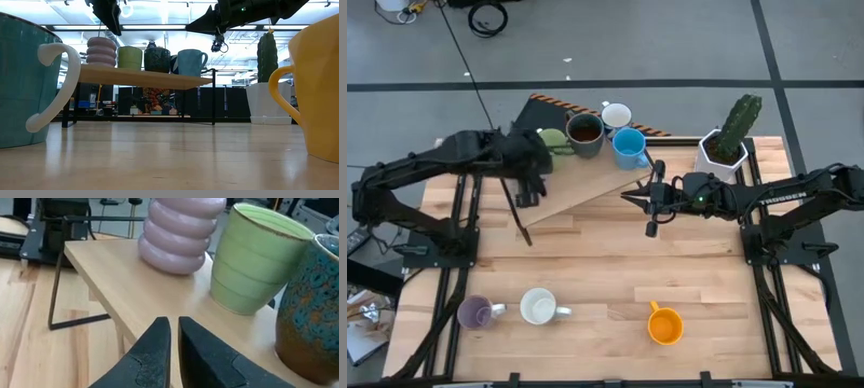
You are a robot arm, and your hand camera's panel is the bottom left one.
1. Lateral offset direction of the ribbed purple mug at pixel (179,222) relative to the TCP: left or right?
right
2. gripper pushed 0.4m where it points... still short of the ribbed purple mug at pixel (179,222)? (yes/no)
No
